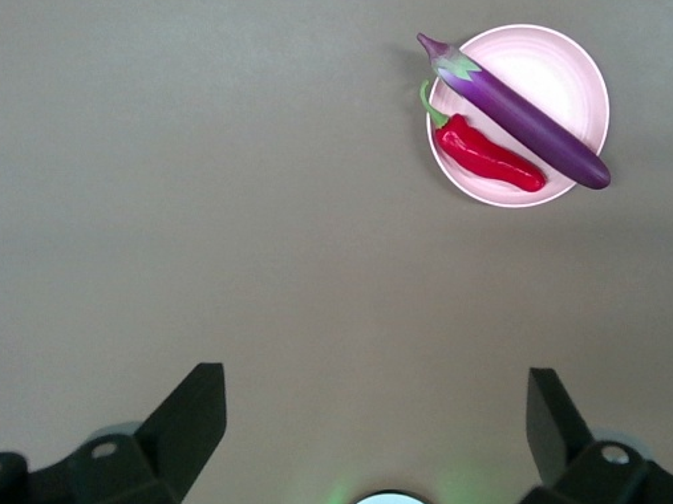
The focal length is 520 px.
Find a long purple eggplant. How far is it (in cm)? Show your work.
Pixel: (524, 118)
Opposite edges: (420, 42), (607, 185)
Apparent size = √((607 - 420)² + (185 - 42)²) = 235 px
Real size ≈ 24.6 cm
Depth = focal length · real size / apparent size = 520 · 24.6 / 235 = 54.4 cm
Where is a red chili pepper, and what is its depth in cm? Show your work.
Pixel: (491, 158)
Opposite edges: (426, 109), (532, 192)
Apparent size = √((532 - 426)² + (192 - 109)²) = 135 px
Real size ≈ 14.9 cm
Depth = focal length · real size / apparent size = 520 · 14.9 / 135 = 57.4 cm
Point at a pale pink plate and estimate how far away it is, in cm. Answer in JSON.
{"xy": [551, 72], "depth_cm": 57.0}
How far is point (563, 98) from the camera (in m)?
0.575
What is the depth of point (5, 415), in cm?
69.4
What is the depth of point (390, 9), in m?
0.567
